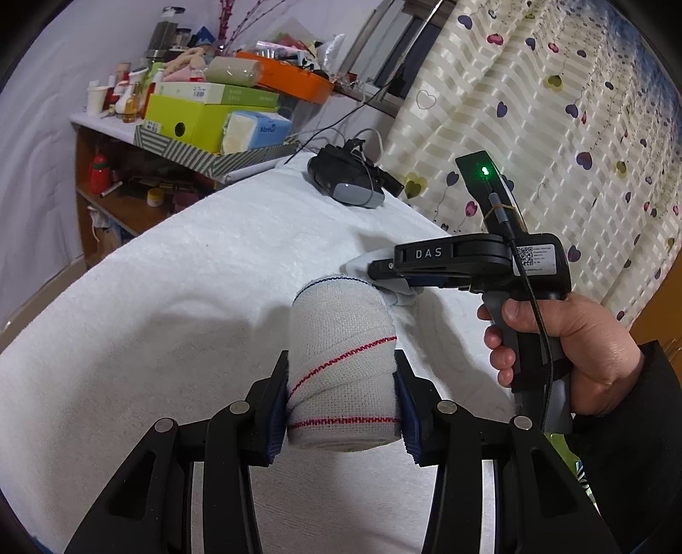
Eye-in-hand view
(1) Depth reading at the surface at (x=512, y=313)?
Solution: 14.3cm
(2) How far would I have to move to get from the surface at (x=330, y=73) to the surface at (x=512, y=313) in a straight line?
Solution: 79.3cm
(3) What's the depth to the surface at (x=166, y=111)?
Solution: 28.6cm
